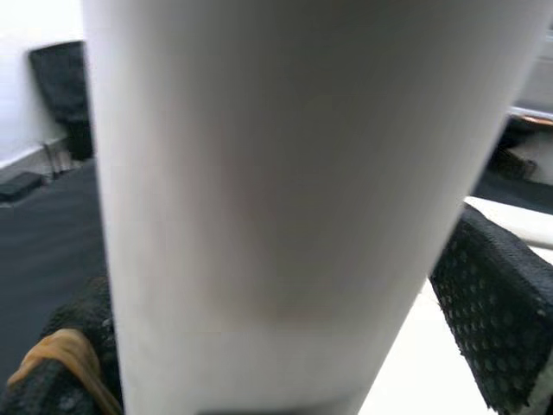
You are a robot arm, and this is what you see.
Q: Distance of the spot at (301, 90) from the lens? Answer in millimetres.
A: roughly 44 mm
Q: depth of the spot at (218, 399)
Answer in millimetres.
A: roughly 59 mm
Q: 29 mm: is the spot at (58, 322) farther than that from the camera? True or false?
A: true
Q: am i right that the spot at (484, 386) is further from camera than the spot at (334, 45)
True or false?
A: true
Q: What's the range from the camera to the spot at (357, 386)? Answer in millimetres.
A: roughly 67 mm
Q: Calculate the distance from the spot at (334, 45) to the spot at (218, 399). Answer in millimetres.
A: roughly 58 mm
